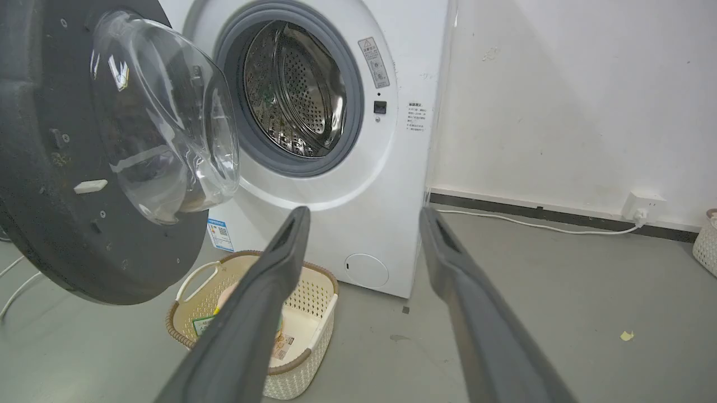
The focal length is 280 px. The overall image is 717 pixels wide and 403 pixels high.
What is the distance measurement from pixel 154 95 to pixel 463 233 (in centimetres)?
91.2

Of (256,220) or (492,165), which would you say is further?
(492,165)

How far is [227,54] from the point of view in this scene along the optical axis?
54.5 centimetres

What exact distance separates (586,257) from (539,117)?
0.47 m

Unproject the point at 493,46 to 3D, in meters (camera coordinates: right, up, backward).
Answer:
(0.409, 0.454, -0.812)

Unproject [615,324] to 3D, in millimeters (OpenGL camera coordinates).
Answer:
(624, -308, -631)

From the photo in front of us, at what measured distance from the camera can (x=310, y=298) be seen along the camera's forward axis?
640mm

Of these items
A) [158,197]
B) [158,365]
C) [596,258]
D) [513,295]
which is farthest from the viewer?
[596,258]

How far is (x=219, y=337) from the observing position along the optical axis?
0.204ft

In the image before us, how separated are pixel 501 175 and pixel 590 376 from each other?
0.64 meters

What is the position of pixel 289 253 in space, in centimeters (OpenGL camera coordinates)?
(-2.1, -1.8, -8.8)

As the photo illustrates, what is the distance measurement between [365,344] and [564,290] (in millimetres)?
563

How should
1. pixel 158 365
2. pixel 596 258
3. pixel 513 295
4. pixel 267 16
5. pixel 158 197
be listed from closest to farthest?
pixel 158 197
pixel 267 16
pixel 158 365
pixel 513 295
pixel 596 258

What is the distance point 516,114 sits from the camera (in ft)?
2.89

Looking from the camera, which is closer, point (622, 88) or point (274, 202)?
point (274, 202)

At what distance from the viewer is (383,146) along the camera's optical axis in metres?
0.52

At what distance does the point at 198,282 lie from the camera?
70.2 cm

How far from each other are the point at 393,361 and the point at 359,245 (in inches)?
10.08

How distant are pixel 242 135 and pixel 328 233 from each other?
11.78 inches

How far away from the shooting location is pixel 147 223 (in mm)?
330

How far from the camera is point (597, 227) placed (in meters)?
0.95

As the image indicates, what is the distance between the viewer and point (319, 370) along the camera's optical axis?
55.8cm

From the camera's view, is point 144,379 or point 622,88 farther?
point 622,88
